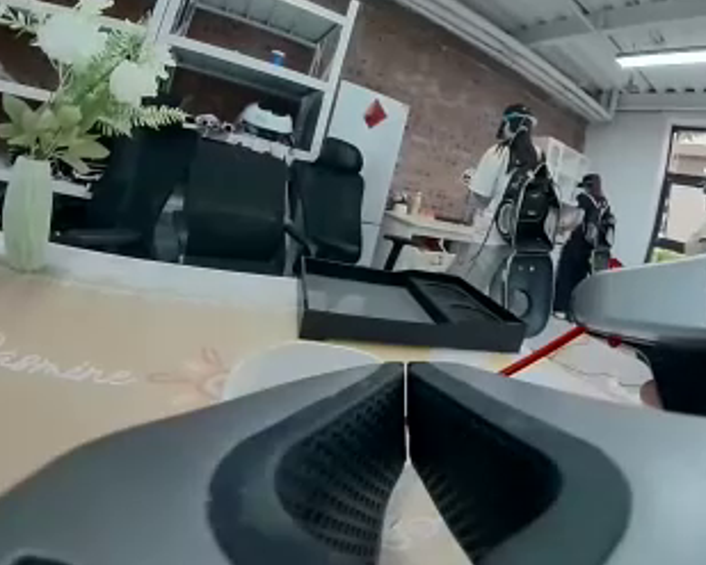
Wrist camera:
- How far is the brick wall at [448, 108] from where the picture was taken?
a: 4 ft b: 9 ft c: 1 ft d: 2 ft
- b
- Can you see whether the surface at [682, 136] or the surface at [117, 195] is farther from the camera?
a: the surface at [682, 136] b: the surface at [117, 195]
- a
- State how much farther from the camera the surface at [357, 138] is than the surface at [186, 307].
a: 2 ft b: 5 ft
- b
- Next, the distance between the brick wall at [448, 108] and the surface at [117, 195].
a: 16 ft b: 9 ft
- b
- Hey, which is nearer the camera, the surface at [691, 58] or the surface at [378, 353]?
a: the surface at [378, 353] b: the surface at [691, 58]
- a
- How far is the surface at [193, 58] from where the picture was taken?
a: 16 ft b: 29 ft c: 9 ft d: 5 ft
- d
